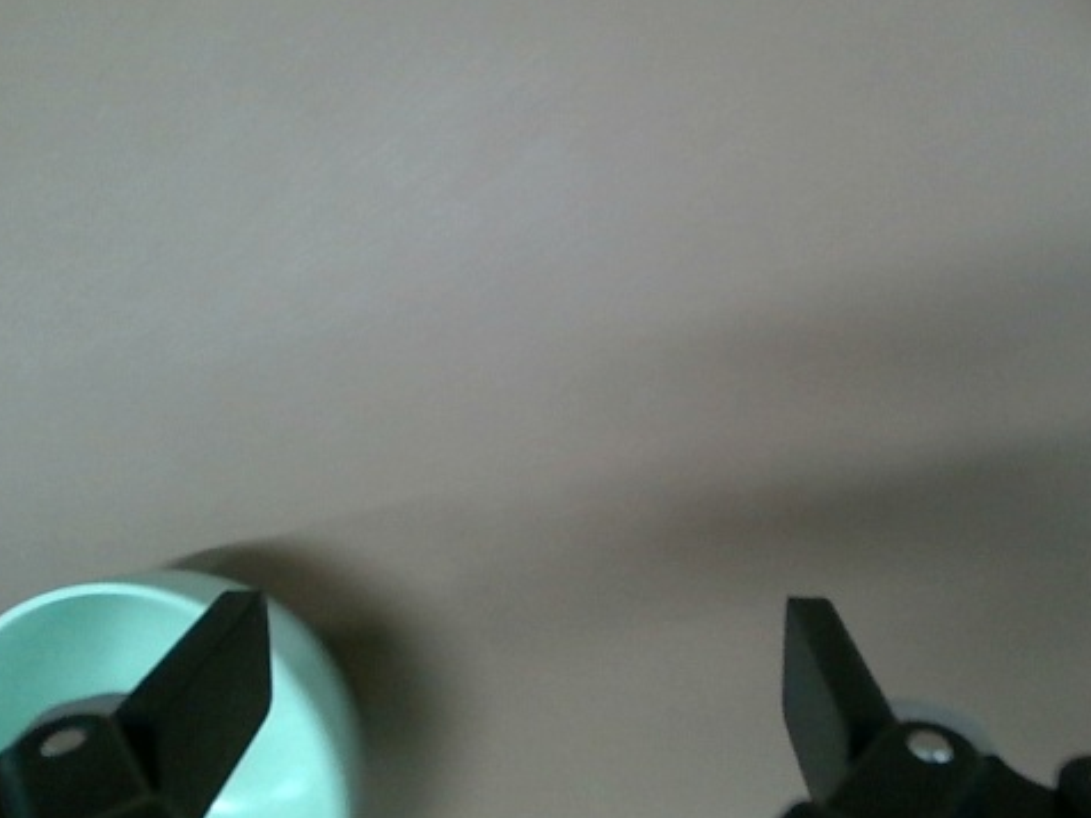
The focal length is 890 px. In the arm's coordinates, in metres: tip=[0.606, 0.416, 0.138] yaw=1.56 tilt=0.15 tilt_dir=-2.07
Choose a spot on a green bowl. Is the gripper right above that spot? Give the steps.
Green bowl: at (94, 638)
Where the gripper would land: (611, 455)
Error right in the image ≈ -0.170 m
Error up in the image ≈ -0.058 m
Image right, in the arm's axes = (cos(yaw), sin(yaw)) = (cos(1.56), sin(1.56)) = (0.011, 1.000)
Image up, in the arm's axes = (-sin(yaw), cos(yaw)) = (-1.000, 0.011)
Move = error right × image right + error up × image up = -0.170 × (0.011, 1.000) + (-0.058) × (-1.000, 0.011) = (0.056, -0.171) m
Target = tip + move = (0.606, 0.416) + (0.056, -0.171) = (0.662, 0.245) m
Distance to move = √(0.056² + (-0.171)²) = 0.180 m
Lined up (within 0.02 m)? 0.180 ≥ 0.02, so no
